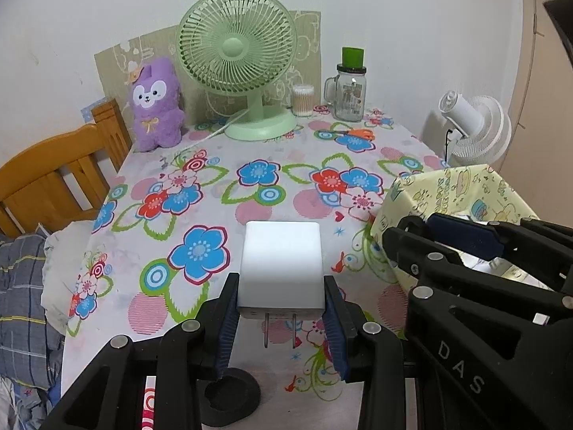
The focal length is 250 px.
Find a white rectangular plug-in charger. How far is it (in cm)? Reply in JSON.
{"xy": [281, 280], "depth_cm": 10.6}
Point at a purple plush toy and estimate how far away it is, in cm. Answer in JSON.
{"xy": [153, 97], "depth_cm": 45.1}
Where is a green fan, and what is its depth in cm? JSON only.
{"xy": [237, 37], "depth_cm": 31.2}
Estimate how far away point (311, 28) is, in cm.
49.0
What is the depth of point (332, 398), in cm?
17.3
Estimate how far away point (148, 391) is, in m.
0.17
